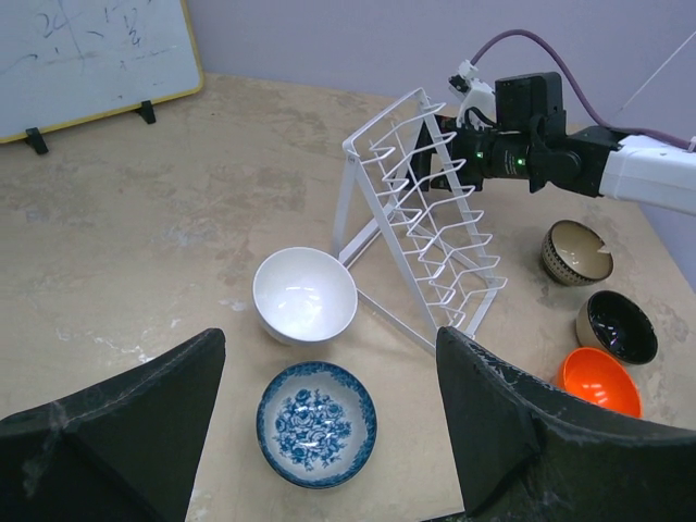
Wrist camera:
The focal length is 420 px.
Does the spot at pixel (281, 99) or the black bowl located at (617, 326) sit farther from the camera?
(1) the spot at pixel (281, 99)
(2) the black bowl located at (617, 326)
1
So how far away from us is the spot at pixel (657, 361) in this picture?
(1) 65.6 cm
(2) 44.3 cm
1
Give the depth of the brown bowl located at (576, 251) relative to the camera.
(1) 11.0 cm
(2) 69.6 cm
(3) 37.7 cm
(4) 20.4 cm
2
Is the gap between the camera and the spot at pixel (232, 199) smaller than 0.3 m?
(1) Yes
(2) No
2
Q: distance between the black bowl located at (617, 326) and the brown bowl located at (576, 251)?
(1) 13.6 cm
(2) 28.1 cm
1
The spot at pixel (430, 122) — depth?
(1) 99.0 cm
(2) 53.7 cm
2
